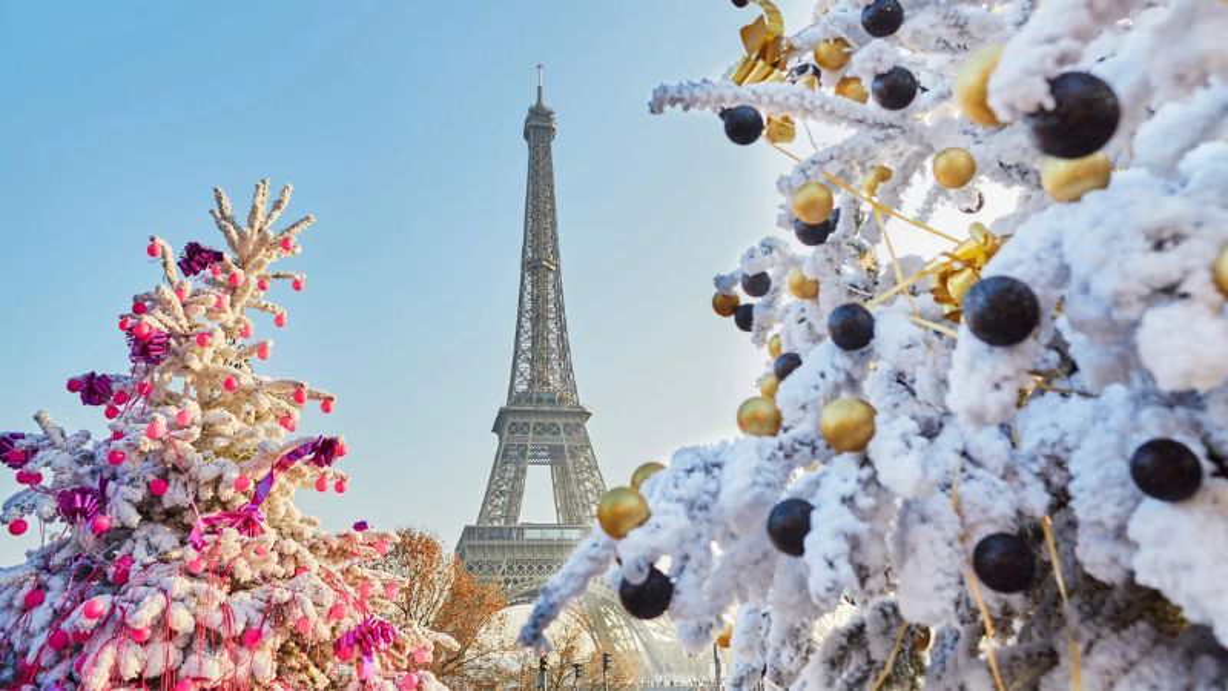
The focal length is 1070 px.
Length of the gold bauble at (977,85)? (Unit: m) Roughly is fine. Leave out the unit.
0.07
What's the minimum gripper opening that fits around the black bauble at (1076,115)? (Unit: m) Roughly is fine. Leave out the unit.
0.08
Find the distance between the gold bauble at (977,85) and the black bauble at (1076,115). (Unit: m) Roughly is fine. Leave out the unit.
0.10
